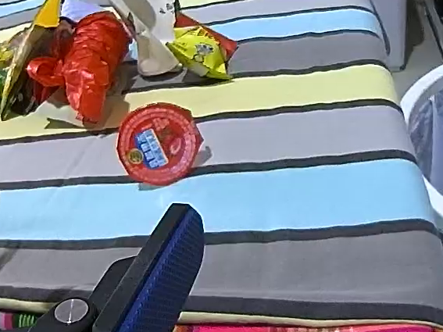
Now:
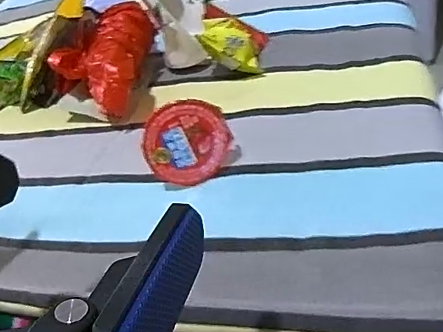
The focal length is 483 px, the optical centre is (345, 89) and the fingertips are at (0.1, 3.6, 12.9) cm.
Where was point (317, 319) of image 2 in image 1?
[282, 305]
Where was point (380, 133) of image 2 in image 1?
[342, 132]
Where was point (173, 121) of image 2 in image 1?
[145, 123]
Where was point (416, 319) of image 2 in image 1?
[374, 303]
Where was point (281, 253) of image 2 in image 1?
[248, 245]
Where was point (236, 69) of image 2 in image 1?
[205, 75]
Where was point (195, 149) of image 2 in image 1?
[166, 151]
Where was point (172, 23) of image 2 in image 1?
[144, 32]
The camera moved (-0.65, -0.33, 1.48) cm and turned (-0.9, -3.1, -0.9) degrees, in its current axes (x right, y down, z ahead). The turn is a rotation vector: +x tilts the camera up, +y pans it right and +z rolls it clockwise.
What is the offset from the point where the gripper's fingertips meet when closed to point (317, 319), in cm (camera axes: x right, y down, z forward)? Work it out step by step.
Same point in image 1: (282, 305)
Lens distortion: too large to triangulate
Depth by eye ~ 16.4 cm
Right of the camera ~ -1.0 cm
Down from the camera ~ 8.5 cm
From the fingertips = (right, down, depth) - fingertips = (-1.0, 8.5, 16.4) - (0.1, 3.6, 12.9) = (-1.1, 4.9, 3.5) cm
Between the fingers? no
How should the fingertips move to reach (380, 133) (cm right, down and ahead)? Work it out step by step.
Same point in image 1: (342, 132)
Lens distortion: too large to triangulate
Depth by eye ~ 26.2 cm
Right of the camera = (x - centre x) * depth / focal length = (380 - 345) * 26.2 / 483 = 1.9 cm
Down from the camera = (y - centre y) * depth / focal length = (133 - 89) * 26.2 / 483 = 2.4 cm
From the fingertips = (right, down, depth) - fingertips = (1.9, 2.4, 26.2) - (0.1, 3.6, 12.9) = (1.8, -1.2, 13.3) cm
Between the fingers? no
